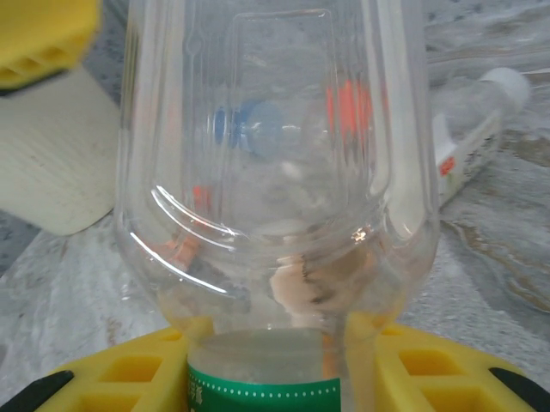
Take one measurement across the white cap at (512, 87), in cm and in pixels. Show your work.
True size ≈ 3.5 cm
Edges: (492, 70), (527, 100)
Size in pixels = √((527 - 492)² + (100 - 70)²) = 46 px
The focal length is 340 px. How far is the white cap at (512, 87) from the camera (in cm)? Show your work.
Distance = focal length × true size / size in pixels = 340 × 3.5 / 46 = 25.9 cm
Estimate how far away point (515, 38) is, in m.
0.35
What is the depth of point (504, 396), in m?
0.05
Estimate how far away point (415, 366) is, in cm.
7.1
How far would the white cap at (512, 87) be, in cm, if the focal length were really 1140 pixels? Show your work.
Distance = focal length × true size / size in pixels = 1140 × 3.5 / 46 = 86.7 cm
